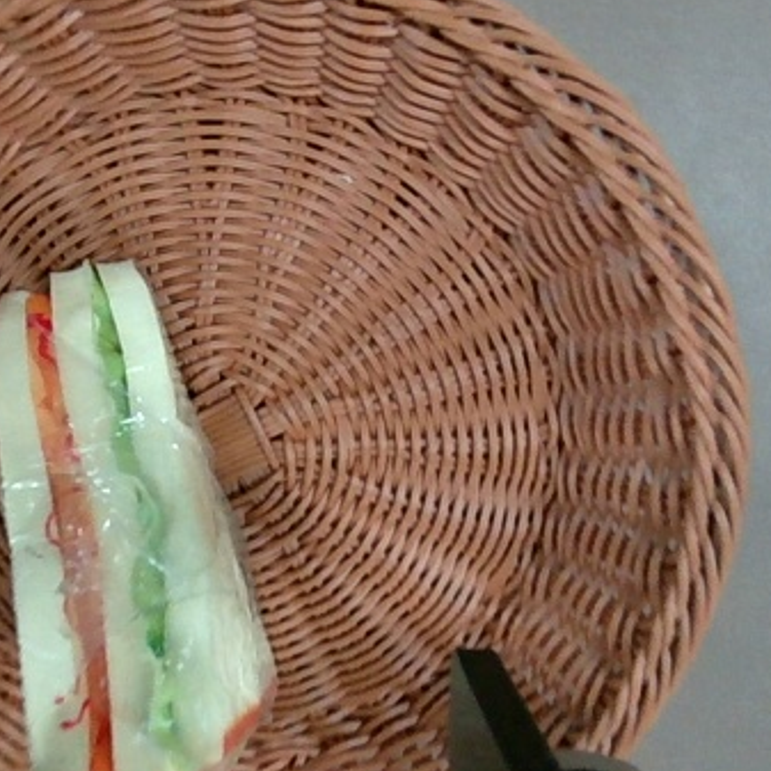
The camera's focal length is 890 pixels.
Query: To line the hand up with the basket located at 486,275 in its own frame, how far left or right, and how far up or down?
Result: Go 8.2 centimetres to the right and 6.5 centimetres up.
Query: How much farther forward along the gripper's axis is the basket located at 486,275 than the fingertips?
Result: It's 12.1 centimetres.
